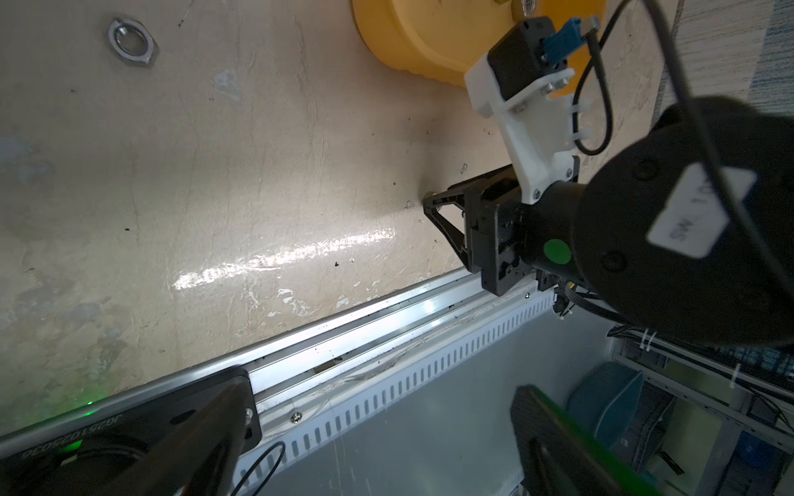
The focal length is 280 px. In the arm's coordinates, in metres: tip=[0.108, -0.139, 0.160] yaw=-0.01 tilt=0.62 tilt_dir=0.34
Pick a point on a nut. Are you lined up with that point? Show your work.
Nut: pixel (130, 40)
Where the gripper would land if lowered straight down: (279, 266)
Gap right in the image: about -0.061 m
Gap up in the image: about 0.132 m
Image right, in the arm's axes = (cos(yaw), sin(yaw)) = (cos(-0.01), sin(-0.01)) = (1.000, -0.010)
Image up, in the arm's axes = (-sin(yaw), cos(yaw)) = (0.010, 1.000)
Move = gap right * image right + gap up * image up = -0.061 * (1.000, -0.010) + 0.132 * (0.010, 1.000) = (-0.060, 0.133) m
New position = tip + move = (0.108, -0.139) + (-0.060, 0.133) = (0.048, -0.006) m
Length of the move = sqrt((-0.060)^2 + 0.133^2) = 0.146 m
Lined up (within 0.02 m)? 0.146 >= 0.02, so no
